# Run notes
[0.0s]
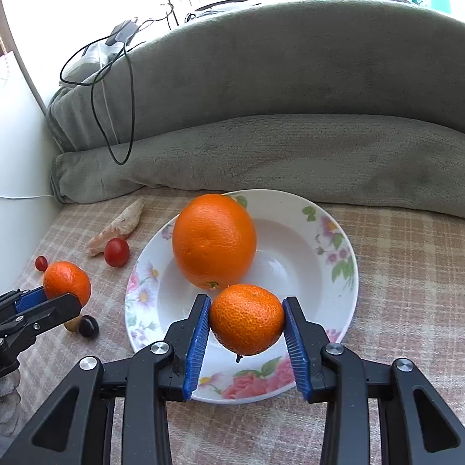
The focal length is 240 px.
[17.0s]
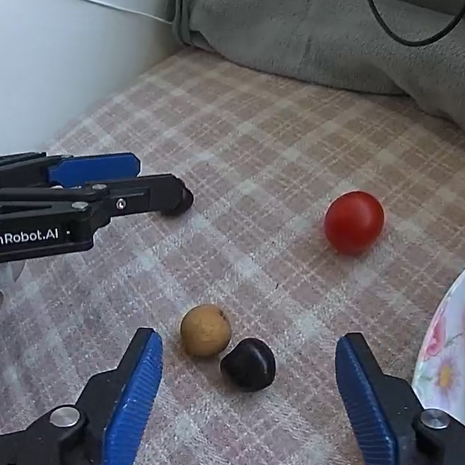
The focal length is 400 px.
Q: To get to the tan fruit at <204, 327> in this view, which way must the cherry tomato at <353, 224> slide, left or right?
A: left
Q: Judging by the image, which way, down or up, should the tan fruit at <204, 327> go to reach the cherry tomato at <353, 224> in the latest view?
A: up
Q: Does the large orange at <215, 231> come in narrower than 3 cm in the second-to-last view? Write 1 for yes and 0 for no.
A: 0
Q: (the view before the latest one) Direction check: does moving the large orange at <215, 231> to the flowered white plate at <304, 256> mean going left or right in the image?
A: right
